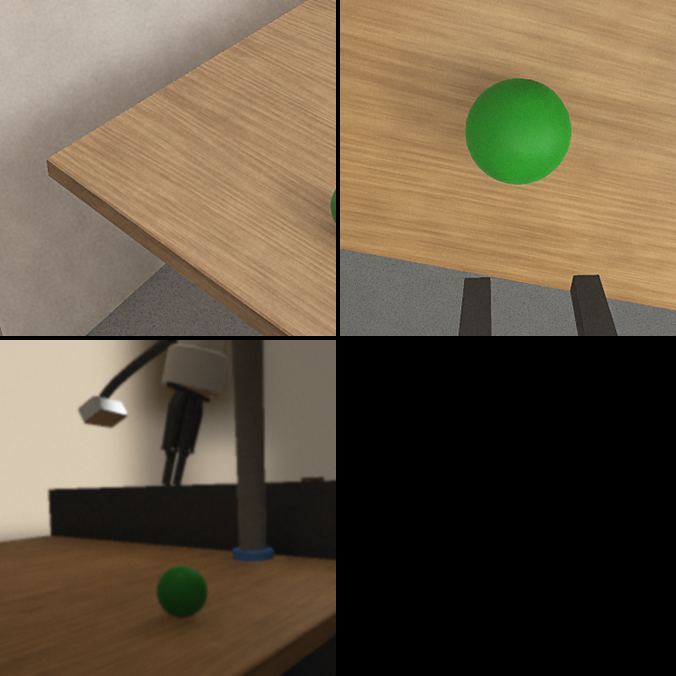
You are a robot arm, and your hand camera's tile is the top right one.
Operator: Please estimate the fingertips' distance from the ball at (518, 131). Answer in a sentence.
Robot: From the fingertips, the distance to the ball at (518, 131) comes to 4.3 inches.
